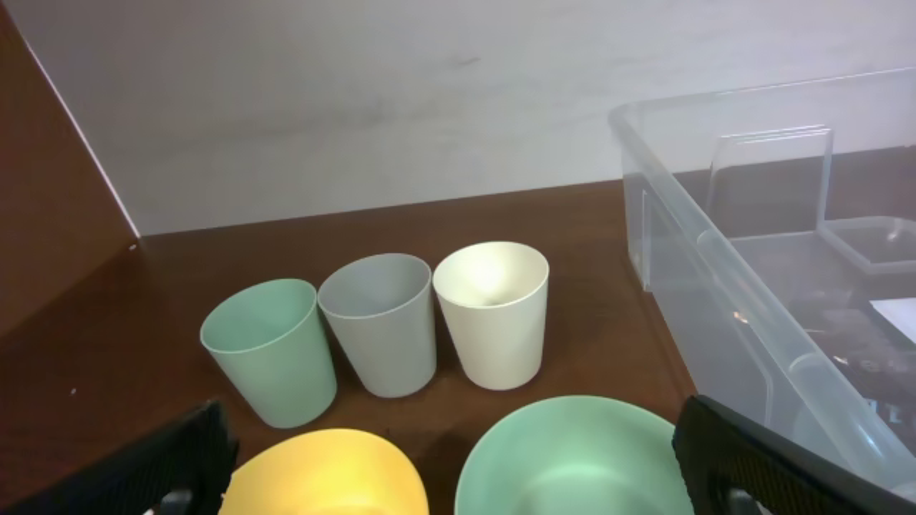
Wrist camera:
<question>To approach the green cup @ (294, 376) from its side facing toward the gripper, should you come in from the left or right, in the camera's view?</question>
<answer>right</answer>
<question>From the wrist camera's view, which side of the green cup @ (294, 376) faces toward the gripper: left or right?</question>
<answer>right</answer>
